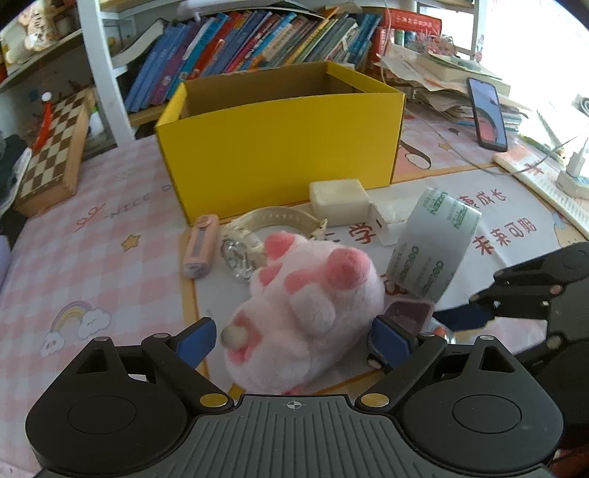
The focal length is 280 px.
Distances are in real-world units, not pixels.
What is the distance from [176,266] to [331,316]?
170 mm

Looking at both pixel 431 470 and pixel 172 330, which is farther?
pixel 172 330

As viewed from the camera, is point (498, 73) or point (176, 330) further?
point (498, 73)

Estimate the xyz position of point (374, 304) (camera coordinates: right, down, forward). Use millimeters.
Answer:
(43, 28, 143)

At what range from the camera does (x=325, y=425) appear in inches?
2.03

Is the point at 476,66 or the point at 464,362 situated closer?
the point at 464,362

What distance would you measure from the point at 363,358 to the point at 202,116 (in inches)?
8.52

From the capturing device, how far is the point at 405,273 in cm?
17.3

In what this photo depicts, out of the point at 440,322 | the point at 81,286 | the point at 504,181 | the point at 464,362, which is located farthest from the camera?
the point at 504,181

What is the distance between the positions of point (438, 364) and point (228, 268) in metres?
0.191

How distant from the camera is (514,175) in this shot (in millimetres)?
337

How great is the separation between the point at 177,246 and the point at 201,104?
0.235 meters

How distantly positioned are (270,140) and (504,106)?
1.871 feet

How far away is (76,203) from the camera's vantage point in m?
0.336

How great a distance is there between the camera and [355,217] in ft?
0.856

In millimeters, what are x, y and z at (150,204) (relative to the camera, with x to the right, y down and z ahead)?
(-184, -61, 310)

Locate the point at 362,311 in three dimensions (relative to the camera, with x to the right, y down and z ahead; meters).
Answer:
(0.035, 0.031, 0.140)

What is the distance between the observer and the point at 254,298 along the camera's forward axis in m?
0.150

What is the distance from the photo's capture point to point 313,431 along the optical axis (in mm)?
50

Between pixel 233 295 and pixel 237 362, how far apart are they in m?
0.089

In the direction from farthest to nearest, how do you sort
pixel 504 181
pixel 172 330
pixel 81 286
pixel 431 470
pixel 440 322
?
pixel 504 181 → pixel 81 286 → pixel 172 330 → pixel 440 322 → pixel 431 470

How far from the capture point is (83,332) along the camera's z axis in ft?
0.631

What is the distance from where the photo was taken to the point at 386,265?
233 mm
